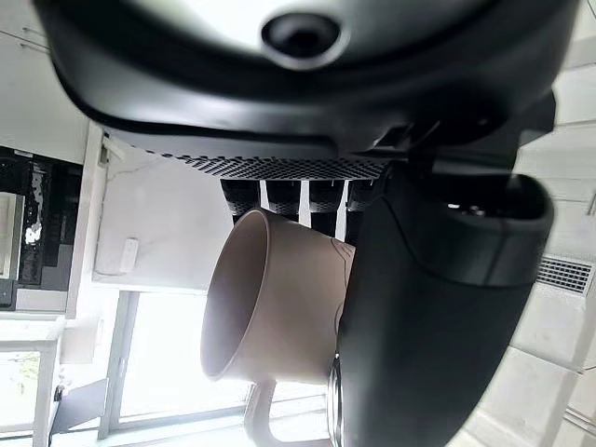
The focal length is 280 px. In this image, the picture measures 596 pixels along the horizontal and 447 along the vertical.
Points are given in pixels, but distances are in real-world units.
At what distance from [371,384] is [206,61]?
7.5 cm

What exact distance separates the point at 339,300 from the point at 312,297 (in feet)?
0.036

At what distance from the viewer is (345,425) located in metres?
0.081

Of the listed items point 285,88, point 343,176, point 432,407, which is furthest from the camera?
point 343,176

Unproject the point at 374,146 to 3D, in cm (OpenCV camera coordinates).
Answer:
(1.4, -1.9, 6.0)

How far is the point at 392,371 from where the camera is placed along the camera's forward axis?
64 millimetres

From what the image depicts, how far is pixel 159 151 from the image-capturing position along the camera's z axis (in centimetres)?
6.3

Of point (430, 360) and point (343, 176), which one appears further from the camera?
point (343, 176)

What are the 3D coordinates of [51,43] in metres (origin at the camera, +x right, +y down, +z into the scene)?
(-0.040, -0.029, 0.042)

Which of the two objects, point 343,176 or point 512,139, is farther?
point 343,176

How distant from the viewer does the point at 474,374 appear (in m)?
0.061

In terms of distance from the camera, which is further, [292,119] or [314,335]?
[314,335]

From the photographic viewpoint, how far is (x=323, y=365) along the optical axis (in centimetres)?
10.3

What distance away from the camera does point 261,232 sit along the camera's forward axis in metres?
0.144

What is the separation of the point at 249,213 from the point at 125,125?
0.086m

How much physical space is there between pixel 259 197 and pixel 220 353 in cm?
8.1

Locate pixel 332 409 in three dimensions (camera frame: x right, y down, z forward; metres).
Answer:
(0.008, 0.059, 0.096)

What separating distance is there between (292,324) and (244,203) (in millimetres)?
78

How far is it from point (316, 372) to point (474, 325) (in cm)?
6.4

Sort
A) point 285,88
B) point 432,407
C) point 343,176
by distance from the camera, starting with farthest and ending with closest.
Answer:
point 343,176 > point 432,407 > point 285,88

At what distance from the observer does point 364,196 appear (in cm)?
13.2

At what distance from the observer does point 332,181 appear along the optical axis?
5.41 inches

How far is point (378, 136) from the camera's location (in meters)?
0.055
